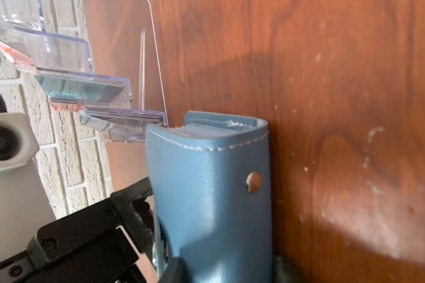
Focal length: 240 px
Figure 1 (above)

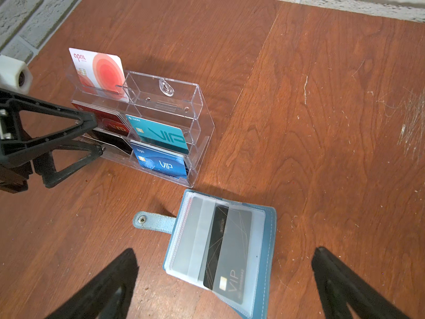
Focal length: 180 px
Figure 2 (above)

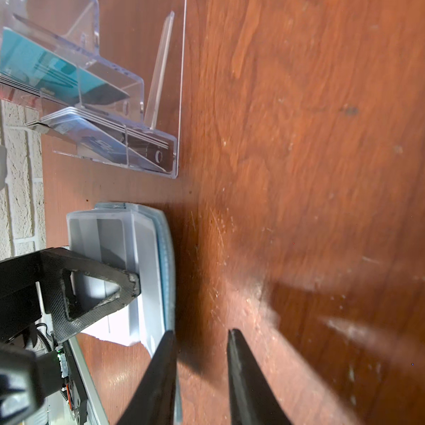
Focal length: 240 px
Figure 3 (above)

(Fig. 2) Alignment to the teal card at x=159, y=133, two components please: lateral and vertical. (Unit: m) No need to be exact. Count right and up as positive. [-0.09, 0.00]
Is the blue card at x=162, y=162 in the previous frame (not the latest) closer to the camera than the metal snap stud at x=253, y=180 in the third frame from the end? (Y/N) N.
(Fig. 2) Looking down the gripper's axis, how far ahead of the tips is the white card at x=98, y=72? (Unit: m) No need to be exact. 0.21
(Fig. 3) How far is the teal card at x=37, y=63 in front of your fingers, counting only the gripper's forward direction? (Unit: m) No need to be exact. 0.08
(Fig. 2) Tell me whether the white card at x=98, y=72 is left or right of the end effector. left
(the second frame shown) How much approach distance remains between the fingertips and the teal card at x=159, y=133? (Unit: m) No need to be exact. 0.17
